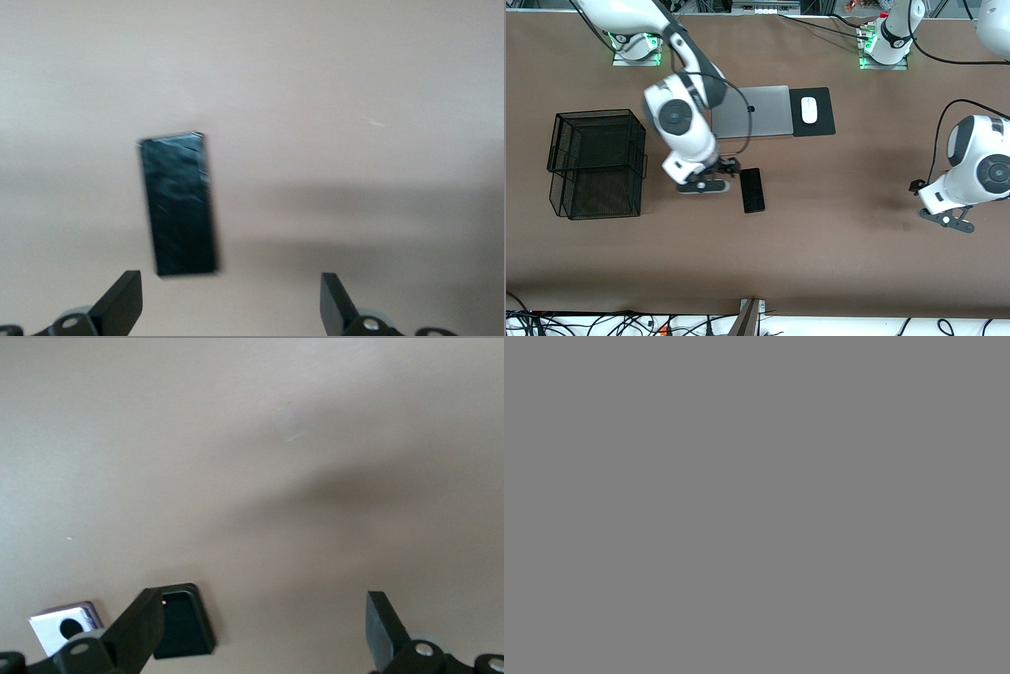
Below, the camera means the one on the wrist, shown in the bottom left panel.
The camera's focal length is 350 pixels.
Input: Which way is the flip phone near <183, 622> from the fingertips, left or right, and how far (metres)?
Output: Left 0.102 m.
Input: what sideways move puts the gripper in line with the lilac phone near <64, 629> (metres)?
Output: Left 0.248 m.
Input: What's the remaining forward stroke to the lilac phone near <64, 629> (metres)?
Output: 0.220 m.
